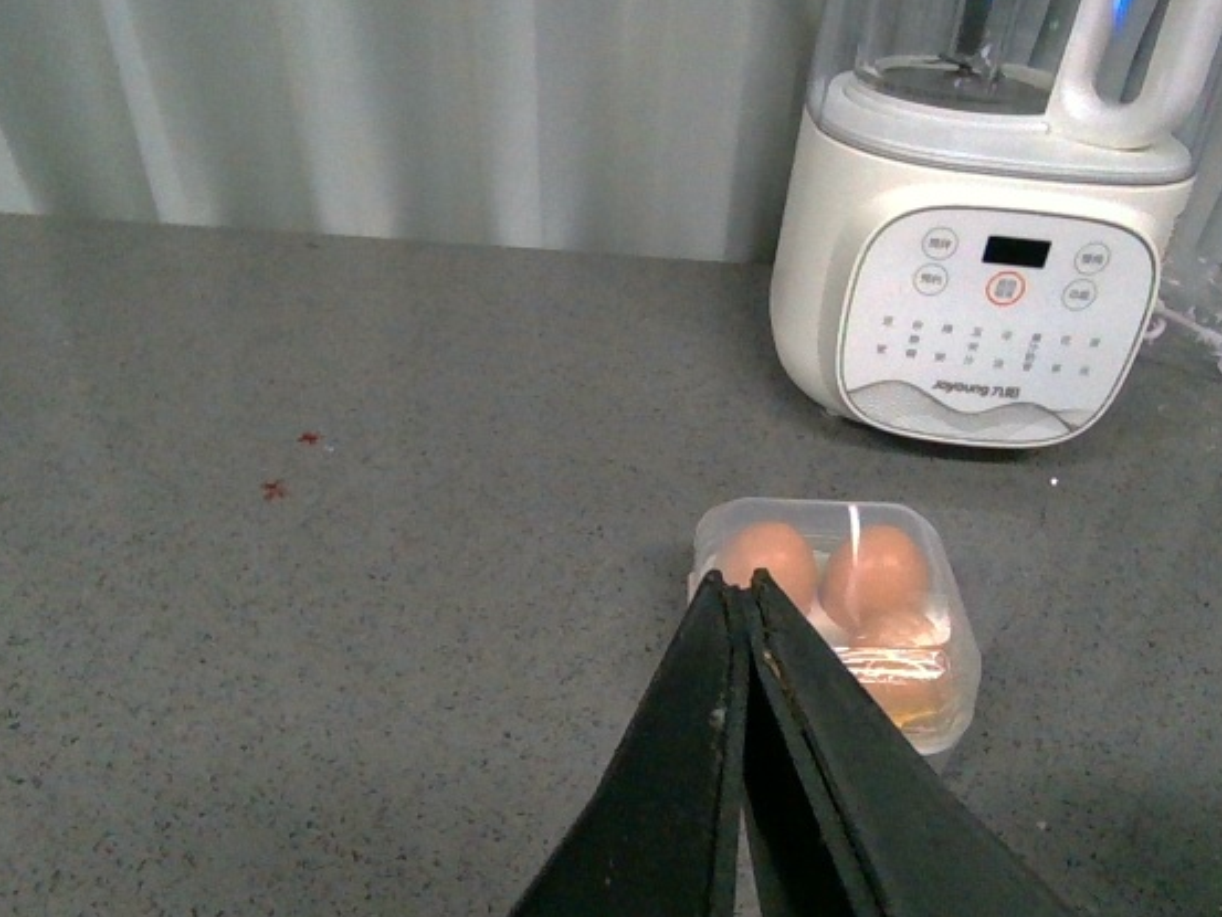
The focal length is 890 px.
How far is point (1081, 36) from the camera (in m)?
0.433
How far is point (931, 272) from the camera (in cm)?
43.8
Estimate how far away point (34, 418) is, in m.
0.499
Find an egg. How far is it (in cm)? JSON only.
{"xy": [770, 546], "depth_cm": 34.8}
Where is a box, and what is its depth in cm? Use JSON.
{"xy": [913, 657], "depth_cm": 29.8}
